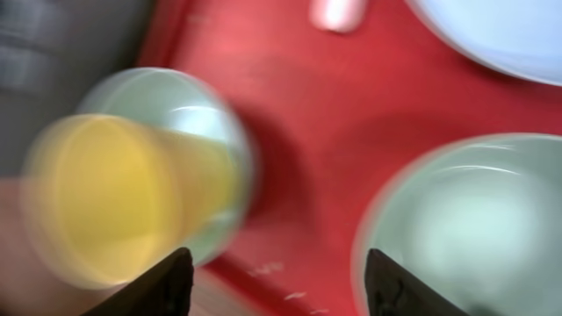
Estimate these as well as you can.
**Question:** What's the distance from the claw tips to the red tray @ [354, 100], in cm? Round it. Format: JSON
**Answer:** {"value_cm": 11}

